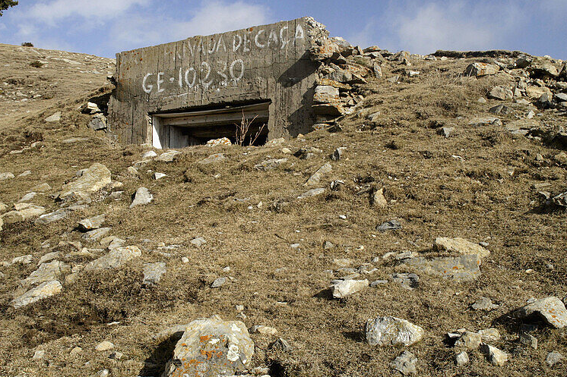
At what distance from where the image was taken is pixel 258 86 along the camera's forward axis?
31.2 ft

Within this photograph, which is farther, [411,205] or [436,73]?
[436,73]

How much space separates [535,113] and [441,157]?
2586 mm

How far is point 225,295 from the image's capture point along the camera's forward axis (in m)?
4.04

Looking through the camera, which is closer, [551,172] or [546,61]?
[551,172]

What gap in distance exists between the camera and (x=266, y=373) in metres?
2.93

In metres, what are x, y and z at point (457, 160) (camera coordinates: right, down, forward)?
(2.52, -0.40, 6.76)

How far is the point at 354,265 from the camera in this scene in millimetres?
4477

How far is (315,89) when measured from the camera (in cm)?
917

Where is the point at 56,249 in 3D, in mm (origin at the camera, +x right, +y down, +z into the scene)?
(-2821, 764, 5361)

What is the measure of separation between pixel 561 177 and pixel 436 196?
5.11 ft

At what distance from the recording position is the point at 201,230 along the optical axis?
18.6ft

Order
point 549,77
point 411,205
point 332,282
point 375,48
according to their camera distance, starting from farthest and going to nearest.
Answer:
point 375,48 → point 549,77 → point 411,205 → point 332,282

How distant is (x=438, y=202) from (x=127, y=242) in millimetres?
3880

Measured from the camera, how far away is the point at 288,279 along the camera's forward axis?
427 centimetres

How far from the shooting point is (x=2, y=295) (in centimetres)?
436

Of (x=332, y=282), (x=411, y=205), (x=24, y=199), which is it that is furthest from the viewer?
(x=24, y=199)

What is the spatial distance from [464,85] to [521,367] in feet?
25.9

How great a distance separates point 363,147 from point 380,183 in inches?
62.3

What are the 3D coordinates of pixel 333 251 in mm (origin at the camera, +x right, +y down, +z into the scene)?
(526, 682, 4850)

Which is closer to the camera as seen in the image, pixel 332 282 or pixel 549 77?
pixel 332 282

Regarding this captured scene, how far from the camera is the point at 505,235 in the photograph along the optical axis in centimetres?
482

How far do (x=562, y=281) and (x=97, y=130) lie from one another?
10.2m
